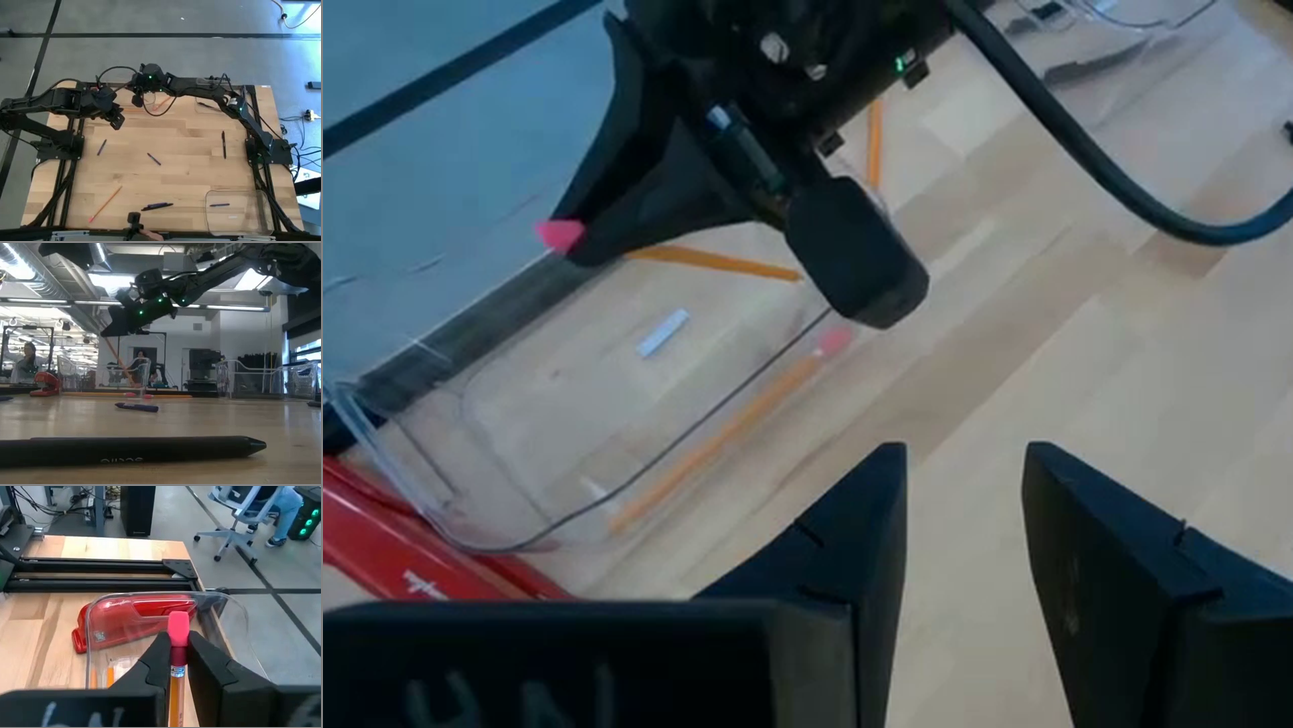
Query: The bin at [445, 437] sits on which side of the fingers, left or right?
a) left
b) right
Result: a
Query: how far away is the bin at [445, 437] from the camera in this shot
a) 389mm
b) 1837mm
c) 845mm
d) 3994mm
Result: a
